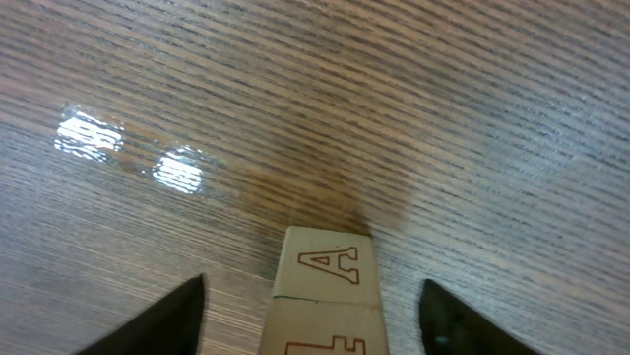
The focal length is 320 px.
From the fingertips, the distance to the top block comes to 1.0 centimeters.
